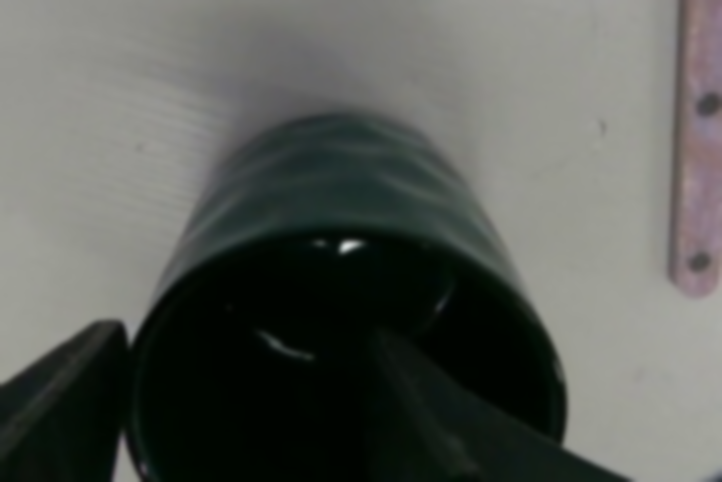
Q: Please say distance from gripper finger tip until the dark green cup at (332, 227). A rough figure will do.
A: 3 centimeters
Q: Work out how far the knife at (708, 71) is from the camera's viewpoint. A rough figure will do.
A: 20 centimeters
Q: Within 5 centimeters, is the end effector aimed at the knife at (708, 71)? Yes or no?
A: no
